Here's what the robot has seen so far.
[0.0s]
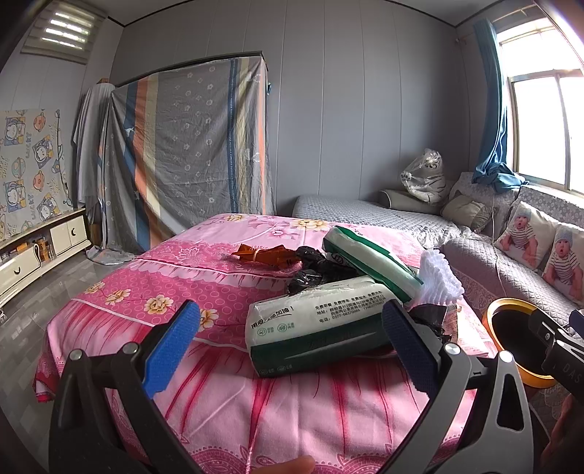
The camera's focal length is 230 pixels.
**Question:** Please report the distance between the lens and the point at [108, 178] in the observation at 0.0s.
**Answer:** 150.3 cm

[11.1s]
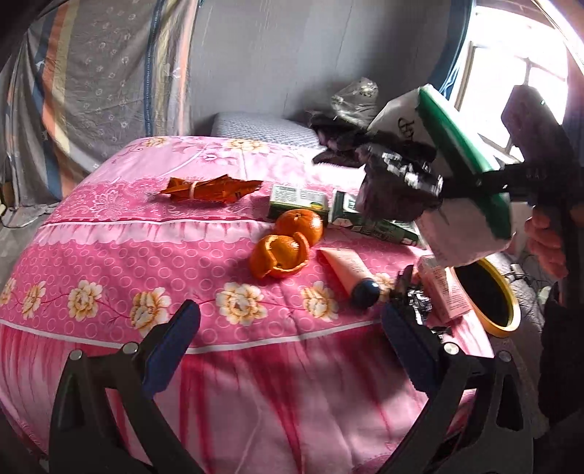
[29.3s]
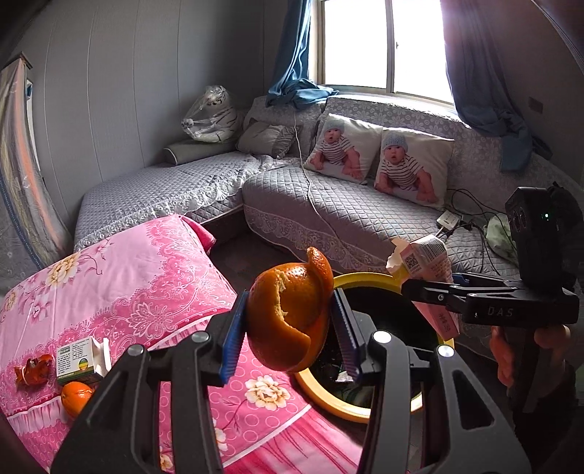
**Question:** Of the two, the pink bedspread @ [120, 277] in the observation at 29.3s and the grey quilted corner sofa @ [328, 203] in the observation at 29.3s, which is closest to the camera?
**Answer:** the pink bedspread

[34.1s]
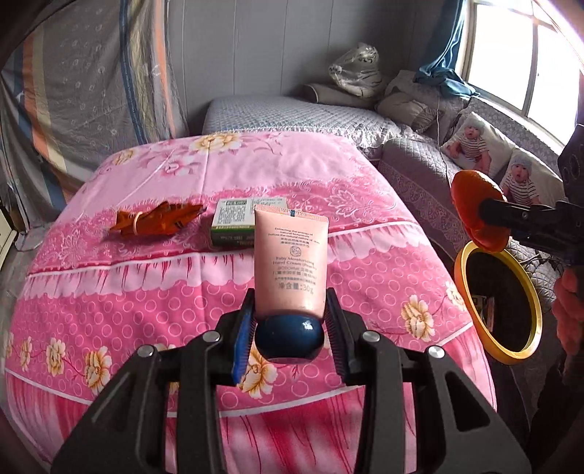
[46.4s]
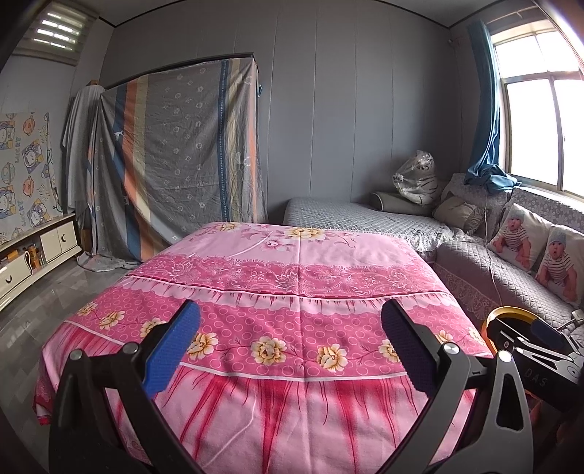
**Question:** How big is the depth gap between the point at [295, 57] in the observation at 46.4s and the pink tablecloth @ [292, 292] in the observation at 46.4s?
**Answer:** 123.6 cm

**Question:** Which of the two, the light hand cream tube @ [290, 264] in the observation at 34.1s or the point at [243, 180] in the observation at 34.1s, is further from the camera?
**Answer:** the point at [243, 180] in the observation at 34.1s

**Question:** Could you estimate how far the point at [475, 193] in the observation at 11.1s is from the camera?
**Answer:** 13.9 cm

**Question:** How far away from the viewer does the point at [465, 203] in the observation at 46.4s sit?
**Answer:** 145.9 cm

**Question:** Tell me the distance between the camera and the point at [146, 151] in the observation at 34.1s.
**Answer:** 45.7 cm

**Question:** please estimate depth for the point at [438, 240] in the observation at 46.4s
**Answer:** 119.5 cm

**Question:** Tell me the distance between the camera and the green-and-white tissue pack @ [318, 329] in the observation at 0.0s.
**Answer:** 19.6 cm

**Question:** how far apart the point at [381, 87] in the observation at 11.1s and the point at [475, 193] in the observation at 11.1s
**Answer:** 245.6 cm

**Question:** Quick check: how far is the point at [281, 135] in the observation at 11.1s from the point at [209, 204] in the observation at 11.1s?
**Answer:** 108.8 cm

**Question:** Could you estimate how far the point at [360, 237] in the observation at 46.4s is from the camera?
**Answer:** 69.7 cm

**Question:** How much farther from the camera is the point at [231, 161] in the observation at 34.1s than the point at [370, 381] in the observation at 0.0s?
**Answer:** 23.5 cm

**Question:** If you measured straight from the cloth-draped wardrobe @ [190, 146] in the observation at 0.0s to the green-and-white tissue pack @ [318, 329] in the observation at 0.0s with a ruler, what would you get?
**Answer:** 167.3 cm

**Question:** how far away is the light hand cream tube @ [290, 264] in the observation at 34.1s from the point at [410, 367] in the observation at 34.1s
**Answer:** 7.2 cm

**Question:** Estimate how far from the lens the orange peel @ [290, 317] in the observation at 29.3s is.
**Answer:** 10.0 cm

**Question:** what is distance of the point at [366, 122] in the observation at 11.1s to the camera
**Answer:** 183.0 cm

